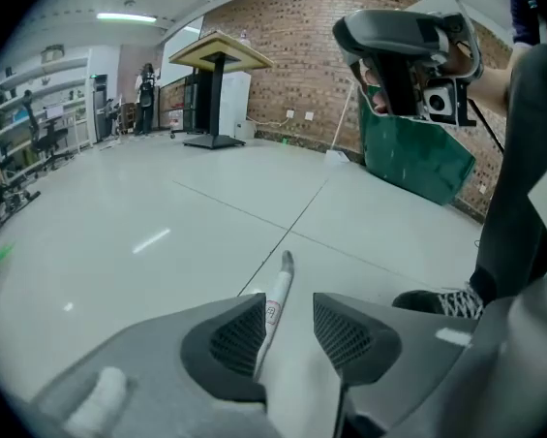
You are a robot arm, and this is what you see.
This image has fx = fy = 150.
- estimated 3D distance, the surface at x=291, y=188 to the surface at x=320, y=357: 48 cm.
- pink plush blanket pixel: Not found.
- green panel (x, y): x=410, y=159
